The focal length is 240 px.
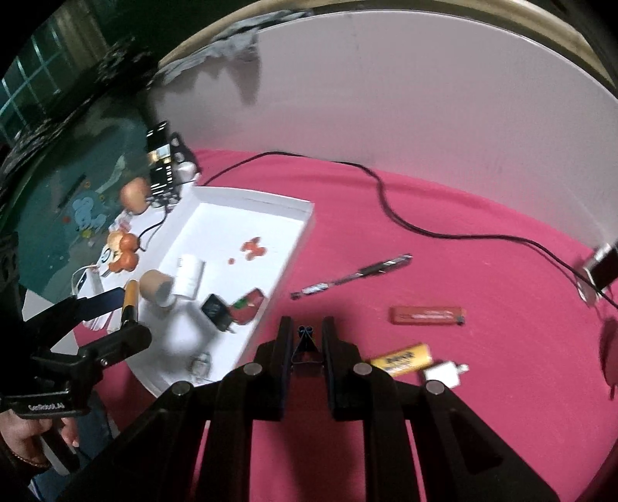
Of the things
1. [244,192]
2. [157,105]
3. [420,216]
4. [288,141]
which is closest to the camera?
[420,216]

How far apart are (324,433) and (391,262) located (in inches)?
7.89

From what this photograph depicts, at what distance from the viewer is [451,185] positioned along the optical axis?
29.1 centimetres

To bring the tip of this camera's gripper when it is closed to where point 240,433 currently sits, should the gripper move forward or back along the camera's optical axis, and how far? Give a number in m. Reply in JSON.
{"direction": "back", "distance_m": 0.079}

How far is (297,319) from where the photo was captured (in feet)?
0.868

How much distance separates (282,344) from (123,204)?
58.0cm

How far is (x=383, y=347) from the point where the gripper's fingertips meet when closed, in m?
0.134

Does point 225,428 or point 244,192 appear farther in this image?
point 244,192

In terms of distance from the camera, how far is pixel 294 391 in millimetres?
225

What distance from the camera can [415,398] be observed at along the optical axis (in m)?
0.066

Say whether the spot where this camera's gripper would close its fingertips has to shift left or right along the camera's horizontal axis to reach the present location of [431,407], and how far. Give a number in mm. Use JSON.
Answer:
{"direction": "right", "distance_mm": 38}

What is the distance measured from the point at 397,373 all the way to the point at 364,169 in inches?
11.58

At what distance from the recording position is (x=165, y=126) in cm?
36.1

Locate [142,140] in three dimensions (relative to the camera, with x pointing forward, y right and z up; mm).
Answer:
(463, -438, 321)

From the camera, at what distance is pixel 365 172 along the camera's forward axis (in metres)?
0.347

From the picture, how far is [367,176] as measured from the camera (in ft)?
1.124

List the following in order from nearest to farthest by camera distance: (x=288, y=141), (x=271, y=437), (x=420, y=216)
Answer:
1. (x=271, y=437)
2. (x=420, y=216)
3. (x=288, y=141)

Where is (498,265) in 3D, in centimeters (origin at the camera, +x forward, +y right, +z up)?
(22.3, 23.5, -0.6)

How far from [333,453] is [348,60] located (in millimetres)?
443

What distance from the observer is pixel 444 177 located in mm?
288

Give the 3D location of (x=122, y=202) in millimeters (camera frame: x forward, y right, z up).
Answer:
(431, -442, 140)

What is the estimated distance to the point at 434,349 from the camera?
207 mm

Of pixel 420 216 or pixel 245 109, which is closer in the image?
pixel 420 216

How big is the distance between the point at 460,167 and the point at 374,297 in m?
0.218

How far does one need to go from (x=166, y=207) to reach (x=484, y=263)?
22.15 inches

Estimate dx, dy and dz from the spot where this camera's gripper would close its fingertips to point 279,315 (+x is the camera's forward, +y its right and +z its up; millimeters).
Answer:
(143, -33, -27)
